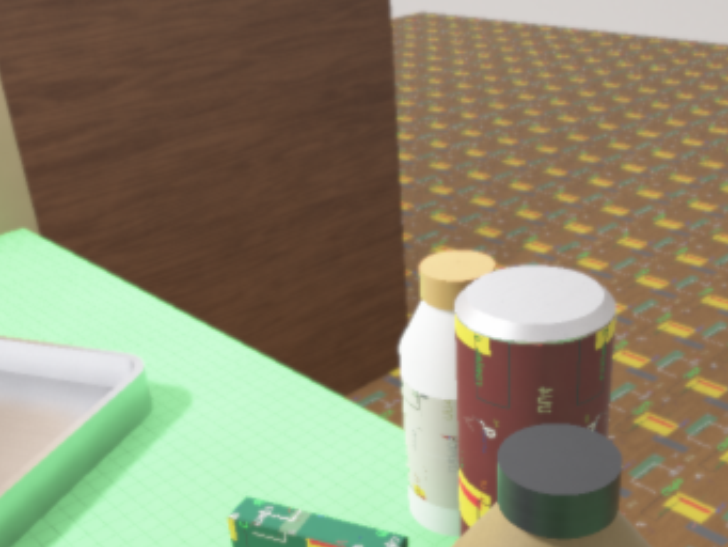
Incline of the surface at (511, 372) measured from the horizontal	90°
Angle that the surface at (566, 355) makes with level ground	90°
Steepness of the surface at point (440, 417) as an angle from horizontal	90°
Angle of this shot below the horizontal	24°
